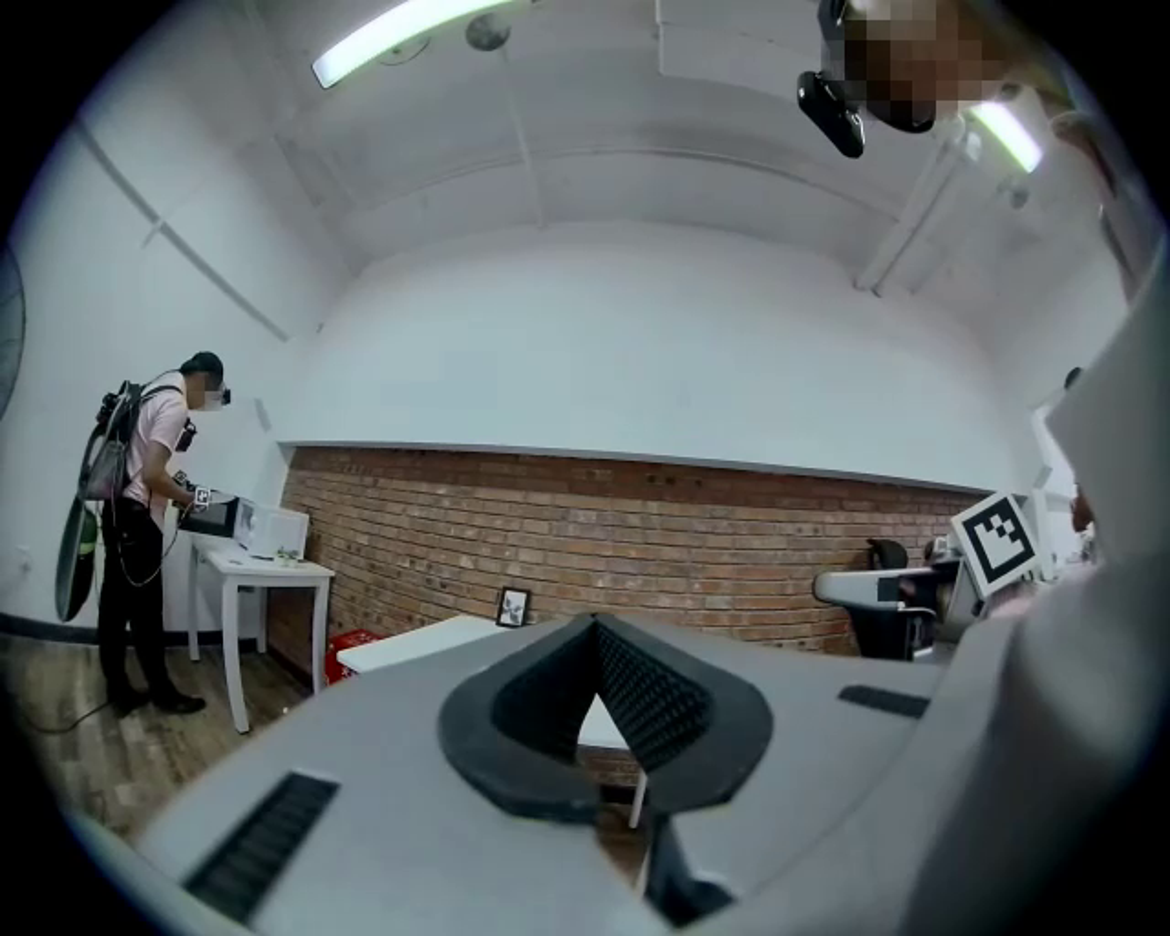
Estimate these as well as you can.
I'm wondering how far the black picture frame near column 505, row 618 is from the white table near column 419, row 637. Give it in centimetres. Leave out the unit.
33.4
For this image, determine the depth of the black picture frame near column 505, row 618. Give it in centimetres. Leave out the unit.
93.3
